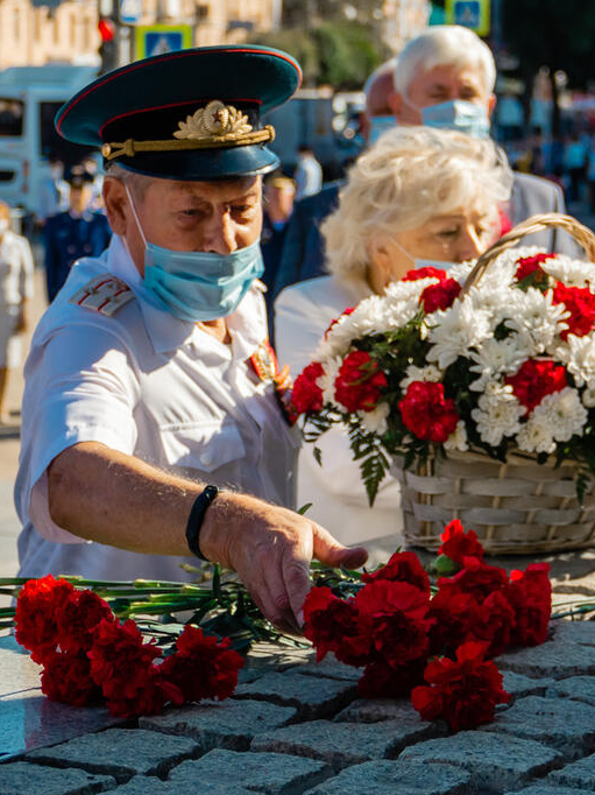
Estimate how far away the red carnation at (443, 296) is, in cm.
331.8
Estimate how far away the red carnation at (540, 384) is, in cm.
311.9
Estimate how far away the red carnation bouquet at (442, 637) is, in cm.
244.1
